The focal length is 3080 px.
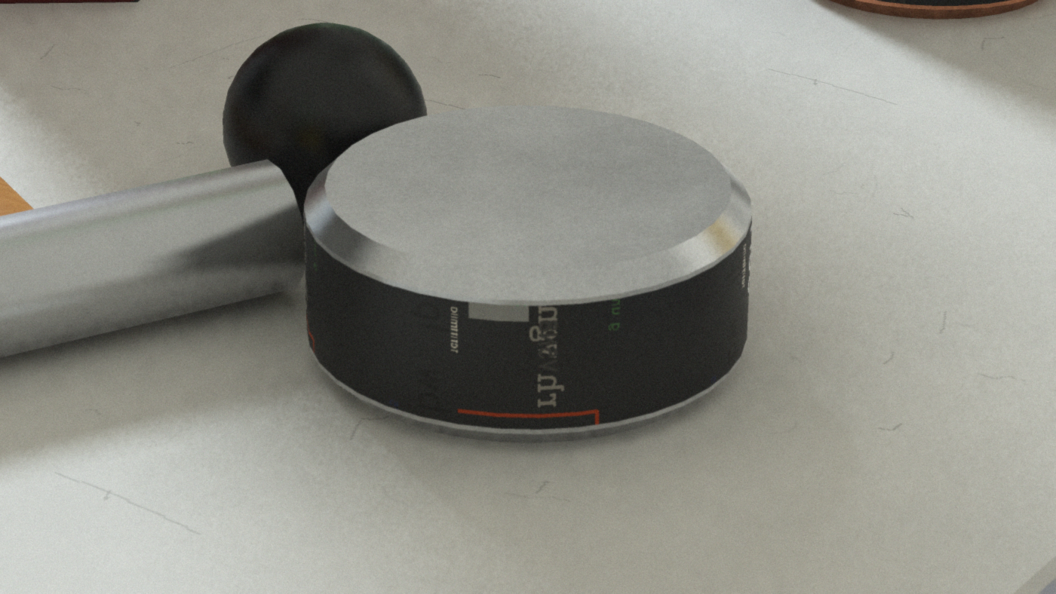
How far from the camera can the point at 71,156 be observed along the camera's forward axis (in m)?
0.68

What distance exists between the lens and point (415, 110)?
0.63 meters

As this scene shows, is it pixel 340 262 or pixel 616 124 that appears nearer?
pixel 340 262

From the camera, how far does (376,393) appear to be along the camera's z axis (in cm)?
56.6

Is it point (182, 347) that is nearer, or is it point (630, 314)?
point (630, 314)

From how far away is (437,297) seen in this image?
55.0 cm

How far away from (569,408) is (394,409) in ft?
0.11

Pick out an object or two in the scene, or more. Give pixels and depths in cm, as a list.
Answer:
- can [527,272]: 54.8 cm

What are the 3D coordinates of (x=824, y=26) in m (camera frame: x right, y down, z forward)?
(0.073, -0.067, 0.756)

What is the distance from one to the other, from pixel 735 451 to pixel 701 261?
0.115 feet

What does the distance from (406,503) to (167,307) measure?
3.16 inches

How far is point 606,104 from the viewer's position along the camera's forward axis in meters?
0.71

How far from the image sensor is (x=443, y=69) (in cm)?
72.8

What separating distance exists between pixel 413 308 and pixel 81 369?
75mm

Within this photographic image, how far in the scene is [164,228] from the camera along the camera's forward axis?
59.3cm

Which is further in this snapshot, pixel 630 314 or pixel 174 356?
pixel 174 356

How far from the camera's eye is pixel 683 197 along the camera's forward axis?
578 mm

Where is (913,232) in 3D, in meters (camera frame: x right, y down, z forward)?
(0.081, -0.014, 0.648)
